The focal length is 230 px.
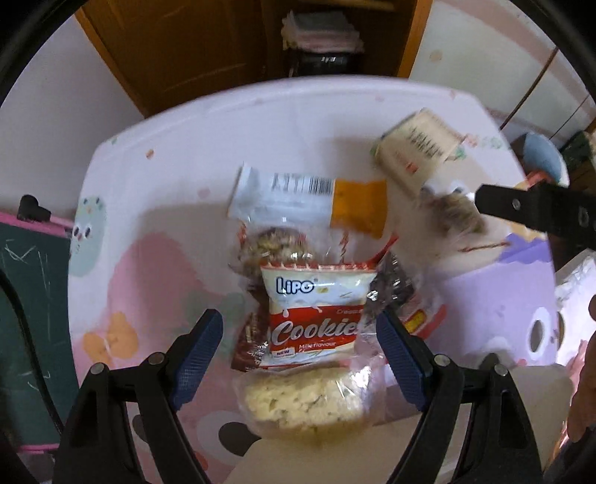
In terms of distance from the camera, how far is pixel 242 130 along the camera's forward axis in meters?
0.219

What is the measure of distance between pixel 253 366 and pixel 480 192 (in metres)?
0.196

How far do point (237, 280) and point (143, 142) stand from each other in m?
0.237

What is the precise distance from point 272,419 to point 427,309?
0.144 m

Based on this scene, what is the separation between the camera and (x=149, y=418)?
4.2cm

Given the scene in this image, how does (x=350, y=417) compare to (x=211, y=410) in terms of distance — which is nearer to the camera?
(x=350, y=417)

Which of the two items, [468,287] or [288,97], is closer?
[468,287]

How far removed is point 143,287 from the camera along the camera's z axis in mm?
184

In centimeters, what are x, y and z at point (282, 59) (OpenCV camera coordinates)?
(-7.5, -102.1, 89.4)

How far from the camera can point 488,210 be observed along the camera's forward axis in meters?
0.099

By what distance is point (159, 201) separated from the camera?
20.5cm

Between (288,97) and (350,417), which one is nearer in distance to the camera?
(350,417)

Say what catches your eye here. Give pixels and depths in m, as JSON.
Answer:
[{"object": "cookie pack", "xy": [317, 320], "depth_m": 0.132}, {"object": "nut cluster packet", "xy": [274, 244], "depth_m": 0.159}, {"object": "bench", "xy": [157, 209], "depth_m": 0.203}, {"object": "dark brown wrapper", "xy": [250, 343], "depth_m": 0.157}, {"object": "pale crumbly cake", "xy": [304, 404], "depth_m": 0.129}]

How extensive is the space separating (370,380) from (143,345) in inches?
7.97

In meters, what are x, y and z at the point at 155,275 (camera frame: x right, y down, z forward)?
(-0.133, 0.022, 0.187)

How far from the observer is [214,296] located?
0.179 metres

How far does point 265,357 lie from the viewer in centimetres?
14.4

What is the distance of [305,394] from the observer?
131mm
